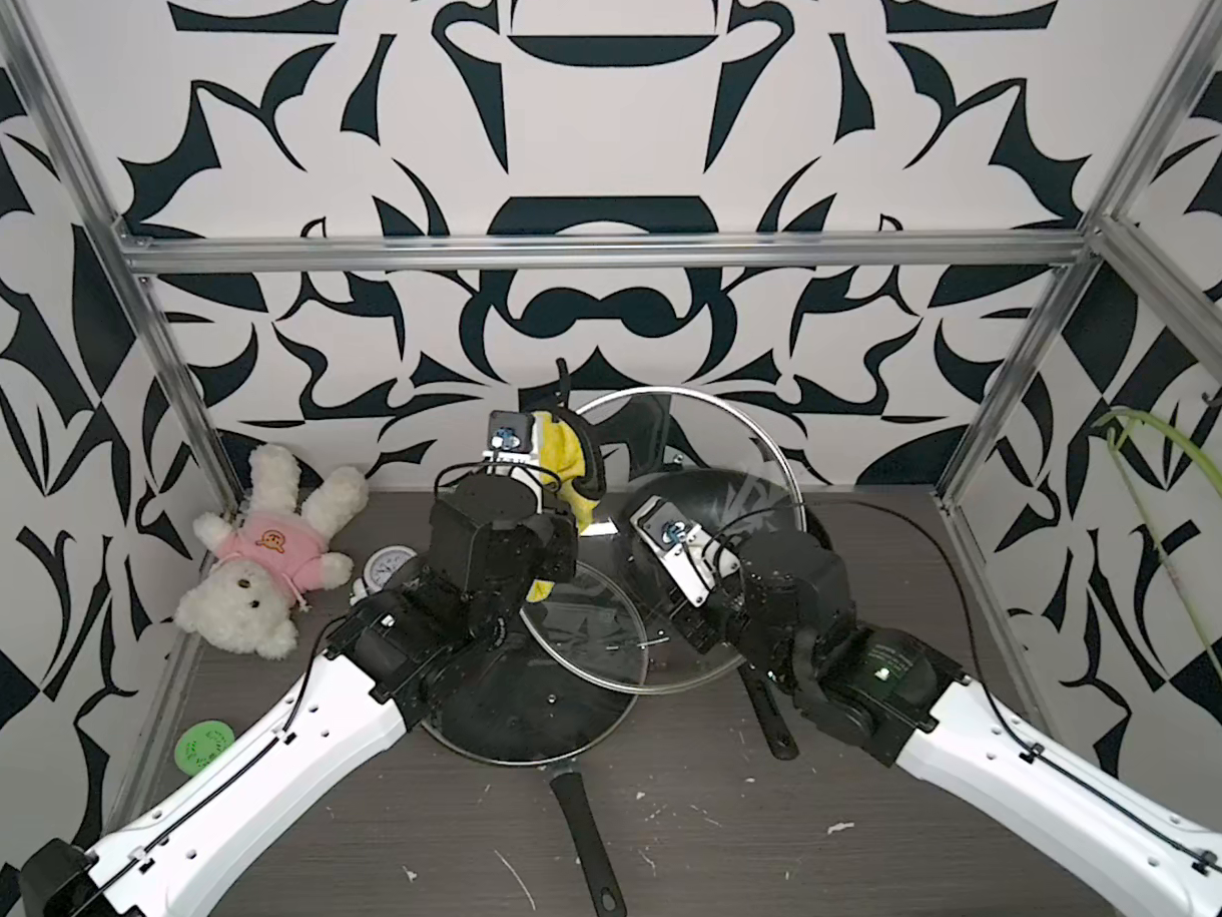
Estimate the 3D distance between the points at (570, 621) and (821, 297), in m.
0.589
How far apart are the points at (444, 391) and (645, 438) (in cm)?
33.7
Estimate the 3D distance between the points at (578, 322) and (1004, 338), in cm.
59.9
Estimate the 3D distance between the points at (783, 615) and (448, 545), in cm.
23.2
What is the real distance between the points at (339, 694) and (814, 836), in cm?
64.1
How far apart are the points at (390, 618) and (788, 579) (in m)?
0.268
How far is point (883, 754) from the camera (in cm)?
51.8
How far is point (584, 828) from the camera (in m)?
0.793
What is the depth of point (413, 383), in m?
1.126
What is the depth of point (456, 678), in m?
0.507
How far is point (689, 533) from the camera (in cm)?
59.2
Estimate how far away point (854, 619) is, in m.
0.538
